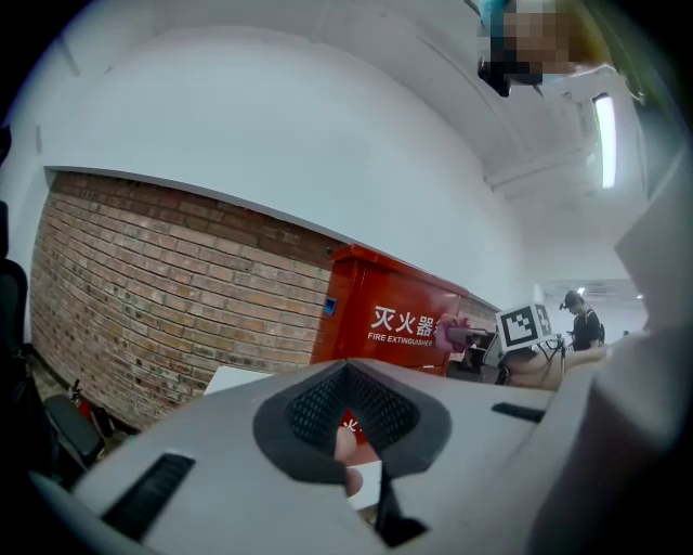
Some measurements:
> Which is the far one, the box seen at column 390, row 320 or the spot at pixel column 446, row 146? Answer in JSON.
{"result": "spot at pixel column 446, row 146"}
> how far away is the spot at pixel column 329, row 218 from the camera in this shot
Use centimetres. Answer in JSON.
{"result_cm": 65.1}
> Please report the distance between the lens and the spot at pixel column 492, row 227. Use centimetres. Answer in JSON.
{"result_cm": 134.5}
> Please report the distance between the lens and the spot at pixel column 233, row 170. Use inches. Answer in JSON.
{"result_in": 19.4}
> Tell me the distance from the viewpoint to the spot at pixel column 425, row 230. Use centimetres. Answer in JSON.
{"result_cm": 88.0}
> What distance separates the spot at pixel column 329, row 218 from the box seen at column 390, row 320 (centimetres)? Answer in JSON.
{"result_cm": 49.5}
